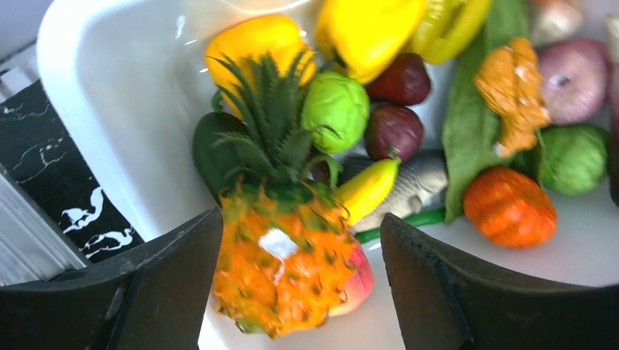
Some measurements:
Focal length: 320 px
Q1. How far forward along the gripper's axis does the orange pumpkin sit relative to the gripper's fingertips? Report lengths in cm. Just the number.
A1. 7.3

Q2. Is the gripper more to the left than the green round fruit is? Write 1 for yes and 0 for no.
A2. 1

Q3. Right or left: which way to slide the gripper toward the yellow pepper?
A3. left

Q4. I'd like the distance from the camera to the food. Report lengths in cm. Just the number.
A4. 18.2

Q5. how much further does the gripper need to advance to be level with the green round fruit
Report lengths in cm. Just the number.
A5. 12.2

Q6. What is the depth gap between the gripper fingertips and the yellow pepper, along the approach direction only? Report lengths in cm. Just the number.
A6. 14.2

